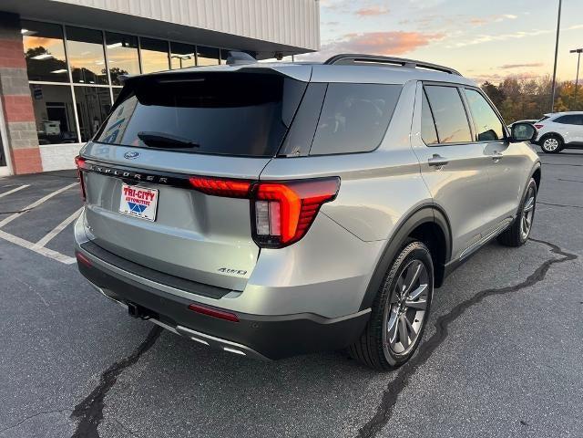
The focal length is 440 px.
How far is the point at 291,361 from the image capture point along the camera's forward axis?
2861mm

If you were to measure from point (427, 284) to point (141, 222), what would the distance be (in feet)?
6.18

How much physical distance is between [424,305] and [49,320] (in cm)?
285

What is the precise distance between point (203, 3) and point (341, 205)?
1334 cm

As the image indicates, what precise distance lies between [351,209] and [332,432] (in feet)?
3.73

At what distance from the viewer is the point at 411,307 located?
2865 millimetres

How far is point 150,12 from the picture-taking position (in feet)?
39.3

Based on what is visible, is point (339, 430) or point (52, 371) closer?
point (339, 430)

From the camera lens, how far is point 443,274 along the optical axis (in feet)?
10.5

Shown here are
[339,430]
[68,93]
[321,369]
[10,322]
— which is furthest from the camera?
[68,93]

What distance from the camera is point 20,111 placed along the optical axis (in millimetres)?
11812

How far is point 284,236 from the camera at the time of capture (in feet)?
6.44

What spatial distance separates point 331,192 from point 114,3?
11351 mm

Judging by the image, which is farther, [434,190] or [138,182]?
[434,190]

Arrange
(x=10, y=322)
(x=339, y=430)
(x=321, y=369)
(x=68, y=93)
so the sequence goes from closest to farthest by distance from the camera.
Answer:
(x=339, y=430)
(x=321, y=369)
(x=10, y=322)
(x=68, y=93)

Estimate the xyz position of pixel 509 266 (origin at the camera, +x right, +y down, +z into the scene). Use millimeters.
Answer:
(2252, 494, 4551)

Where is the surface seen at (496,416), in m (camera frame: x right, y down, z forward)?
(1.08, 1.04, 2.33)

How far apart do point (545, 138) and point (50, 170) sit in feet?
62.8

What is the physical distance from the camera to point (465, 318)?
3.44m

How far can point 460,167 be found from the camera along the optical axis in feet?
10.5

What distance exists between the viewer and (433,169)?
285 centimetres

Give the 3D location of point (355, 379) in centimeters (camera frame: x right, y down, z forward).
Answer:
(39, 97, 268)

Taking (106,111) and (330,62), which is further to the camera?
(106,111)
